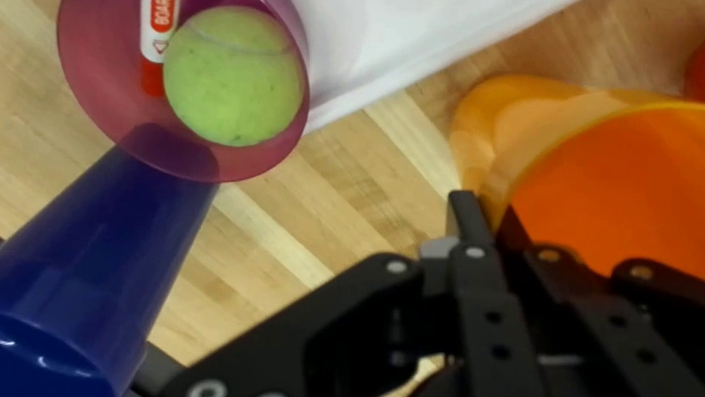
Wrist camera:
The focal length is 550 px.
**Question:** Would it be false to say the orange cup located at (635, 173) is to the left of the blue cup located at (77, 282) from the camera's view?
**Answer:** yes

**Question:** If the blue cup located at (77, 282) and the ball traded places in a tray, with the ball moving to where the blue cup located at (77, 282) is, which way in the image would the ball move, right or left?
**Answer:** left

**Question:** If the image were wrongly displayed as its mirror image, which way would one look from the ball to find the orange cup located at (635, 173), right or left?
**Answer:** left

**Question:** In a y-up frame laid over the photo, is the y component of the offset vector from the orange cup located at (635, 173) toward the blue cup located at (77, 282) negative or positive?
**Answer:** negative

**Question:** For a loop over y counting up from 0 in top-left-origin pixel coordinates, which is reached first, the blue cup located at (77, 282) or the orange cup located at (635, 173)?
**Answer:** the orange cup

